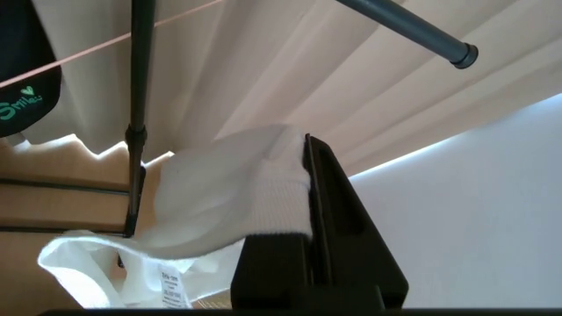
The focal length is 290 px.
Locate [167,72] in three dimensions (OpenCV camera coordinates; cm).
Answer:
(-28.1, -21.8, 71.8)

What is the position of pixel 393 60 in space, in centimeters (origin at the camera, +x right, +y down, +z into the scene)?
(26.2, -22.6, 65.0)

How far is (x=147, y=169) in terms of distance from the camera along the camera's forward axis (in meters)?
1.269

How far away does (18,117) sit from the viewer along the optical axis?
0.603 m

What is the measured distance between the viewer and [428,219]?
1.101m

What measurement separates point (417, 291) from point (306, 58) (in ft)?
3.232

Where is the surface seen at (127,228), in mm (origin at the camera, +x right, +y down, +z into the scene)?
(-606, 279, 1141)

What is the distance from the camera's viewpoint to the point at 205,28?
605 millimetres

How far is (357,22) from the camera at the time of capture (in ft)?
1.805

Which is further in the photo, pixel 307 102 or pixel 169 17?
pixel 307 102

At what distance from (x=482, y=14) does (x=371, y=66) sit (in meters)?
0.222

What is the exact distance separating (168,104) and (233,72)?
11.29 inches

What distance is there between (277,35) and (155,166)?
936mm

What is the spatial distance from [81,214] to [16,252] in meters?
0.216

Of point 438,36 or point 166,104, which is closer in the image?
point 438,36

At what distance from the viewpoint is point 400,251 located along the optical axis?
1196 millimetres

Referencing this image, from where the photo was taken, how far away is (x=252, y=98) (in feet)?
2.667

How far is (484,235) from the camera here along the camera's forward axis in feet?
2.996

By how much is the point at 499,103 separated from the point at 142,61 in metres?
0.973

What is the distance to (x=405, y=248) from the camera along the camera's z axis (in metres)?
1.182

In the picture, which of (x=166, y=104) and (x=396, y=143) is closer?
(x=166, y=104)

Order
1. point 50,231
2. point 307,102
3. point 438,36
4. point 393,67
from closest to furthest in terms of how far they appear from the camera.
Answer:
point 438,36 → point 393,67 → point 307,102 → point 50,231

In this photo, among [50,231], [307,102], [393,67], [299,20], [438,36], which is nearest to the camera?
[438,36]
